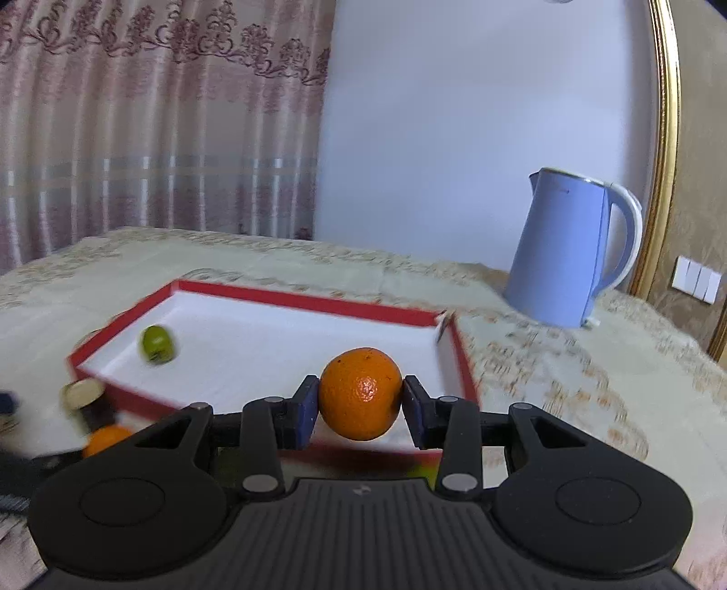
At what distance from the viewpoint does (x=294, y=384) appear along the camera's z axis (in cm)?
27.6

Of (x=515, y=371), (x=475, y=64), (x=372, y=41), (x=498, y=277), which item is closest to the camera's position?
(x=515, y=371)

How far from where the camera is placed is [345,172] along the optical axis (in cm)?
129.2

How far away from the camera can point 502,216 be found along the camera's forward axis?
3.388 ft

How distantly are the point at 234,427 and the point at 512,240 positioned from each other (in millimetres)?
1123

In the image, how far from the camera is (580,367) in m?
0.345

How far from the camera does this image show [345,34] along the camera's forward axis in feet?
3.550

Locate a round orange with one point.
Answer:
(360, 394)

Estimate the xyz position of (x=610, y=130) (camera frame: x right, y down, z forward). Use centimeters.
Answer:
(76.0, -52.2, 72.3)

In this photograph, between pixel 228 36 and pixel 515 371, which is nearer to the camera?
pixel 515 371

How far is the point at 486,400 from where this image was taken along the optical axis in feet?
0.932

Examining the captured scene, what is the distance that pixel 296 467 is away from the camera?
195 millimetres

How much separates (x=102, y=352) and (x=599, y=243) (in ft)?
2.061

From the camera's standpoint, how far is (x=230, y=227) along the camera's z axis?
1.100 meters

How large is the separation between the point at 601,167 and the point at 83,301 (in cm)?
126.4

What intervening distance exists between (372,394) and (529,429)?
0.061 meters

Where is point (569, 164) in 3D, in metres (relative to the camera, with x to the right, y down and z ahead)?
(0.650, -0.427, 0.850)

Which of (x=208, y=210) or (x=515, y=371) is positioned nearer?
(x=515, y=371)
